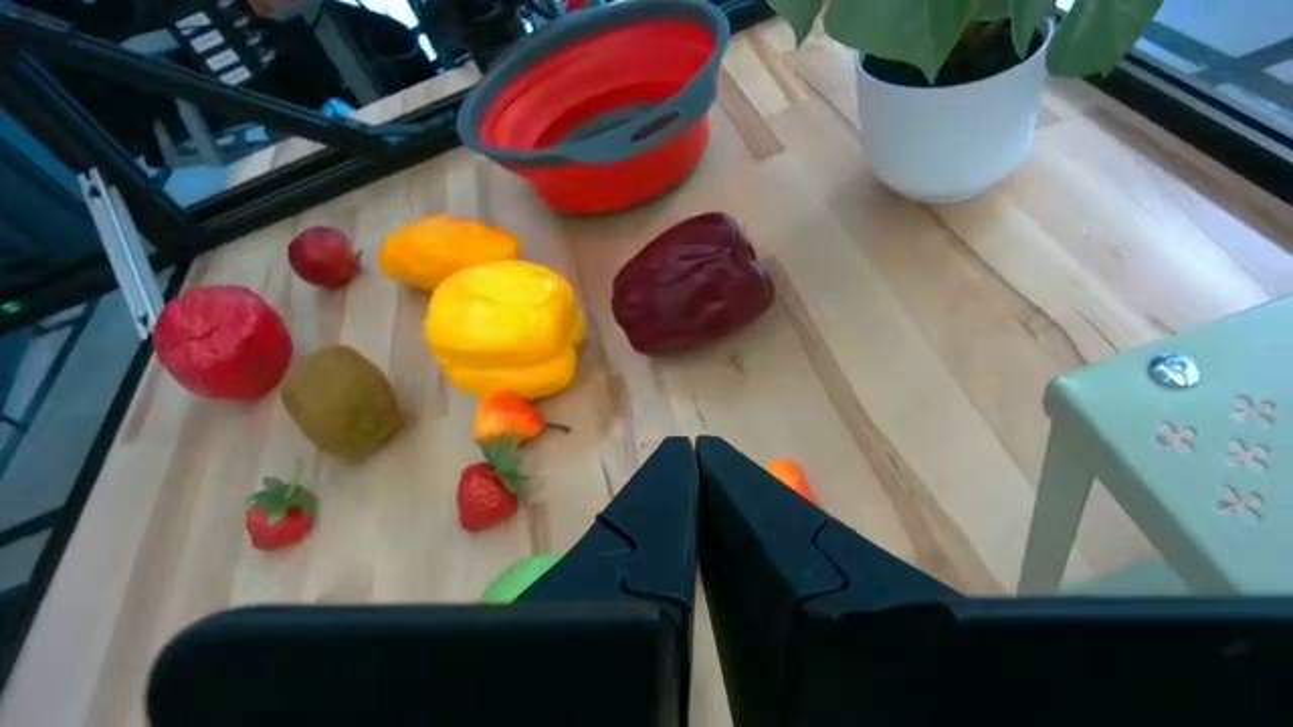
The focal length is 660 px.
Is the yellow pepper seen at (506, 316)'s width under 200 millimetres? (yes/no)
yes
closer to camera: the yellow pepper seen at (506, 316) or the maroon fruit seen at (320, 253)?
the yellow pepper
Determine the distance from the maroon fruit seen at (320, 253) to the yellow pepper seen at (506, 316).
24.3 centimetres
